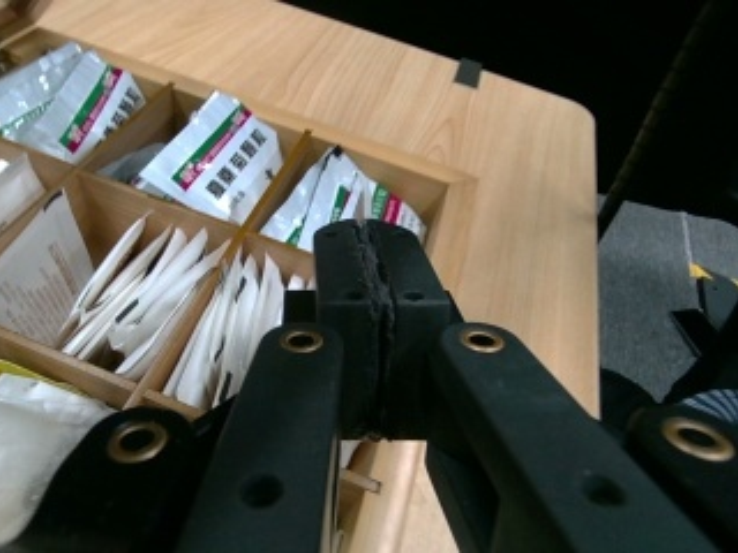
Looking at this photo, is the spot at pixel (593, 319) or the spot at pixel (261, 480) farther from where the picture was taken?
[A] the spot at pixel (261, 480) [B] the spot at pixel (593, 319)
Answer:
[B]
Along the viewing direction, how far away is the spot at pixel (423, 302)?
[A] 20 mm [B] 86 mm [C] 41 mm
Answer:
[B]
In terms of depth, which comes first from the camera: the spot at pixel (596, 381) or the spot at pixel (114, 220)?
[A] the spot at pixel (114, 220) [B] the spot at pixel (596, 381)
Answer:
[A]
